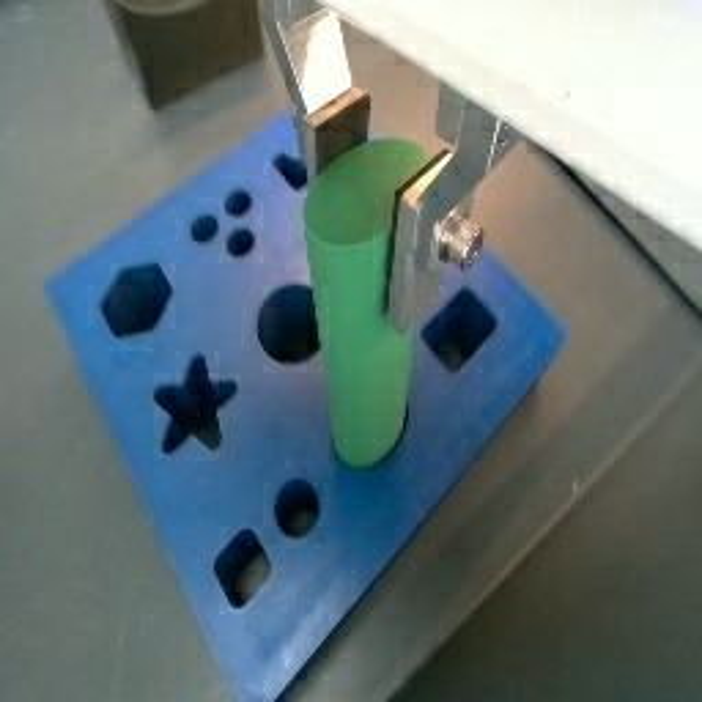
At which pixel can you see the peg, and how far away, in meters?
(366,319), 0.146 meters

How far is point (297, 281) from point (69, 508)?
178 millimetres

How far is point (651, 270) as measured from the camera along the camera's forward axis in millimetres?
335

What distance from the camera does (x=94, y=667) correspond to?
0.234 m

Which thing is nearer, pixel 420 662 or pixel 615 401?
pixel 420 662

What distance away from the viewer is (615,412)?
0.955 ft

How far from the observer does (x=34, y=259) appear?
1.097ft

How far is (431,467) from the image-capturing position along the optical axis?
226 millimetres

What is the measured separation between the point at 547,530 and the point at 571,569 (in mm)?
35

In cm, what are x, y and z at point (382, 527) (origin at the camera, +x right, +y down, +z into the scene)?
(2.0, 6.5, 21.4)

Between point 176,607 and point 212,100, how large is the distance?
0.331 m

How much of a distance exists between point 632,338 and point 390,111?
0.815 feet

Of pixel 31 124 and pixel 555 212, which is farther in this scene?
pixel 31 124

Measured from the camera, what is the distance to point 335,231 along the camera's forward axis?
125 mm

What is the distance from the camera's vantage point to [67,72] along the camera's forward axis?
1.366 ft

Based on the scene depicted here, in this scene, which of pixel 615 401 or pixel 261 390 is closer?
pixel 261 390

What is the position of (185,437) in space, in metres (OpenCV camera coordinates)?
(-0.091, 0.036, 0.248)

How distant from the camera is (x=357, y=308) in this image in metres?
0.141
